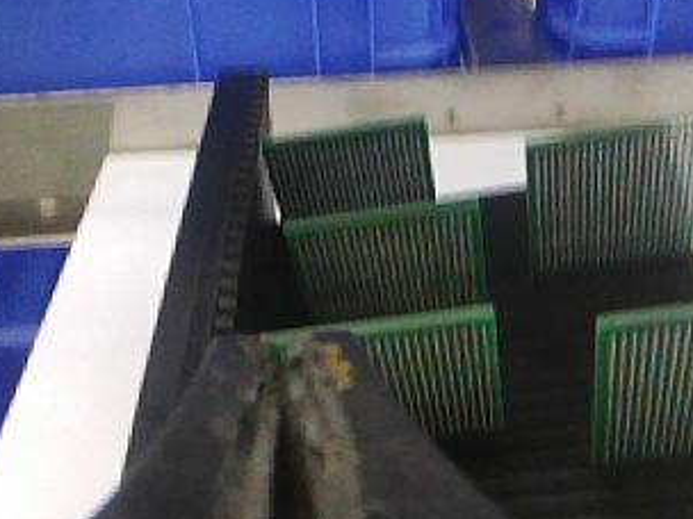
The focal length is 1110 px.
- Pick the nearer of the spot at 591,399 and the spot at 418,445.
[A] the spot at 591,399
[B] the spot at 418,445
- B
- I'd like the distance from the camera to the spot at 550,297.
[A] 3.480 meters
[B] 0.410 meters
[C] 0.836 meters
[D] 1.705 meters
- B
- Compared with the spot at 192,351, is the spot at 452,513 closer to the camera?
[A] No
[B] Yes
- B
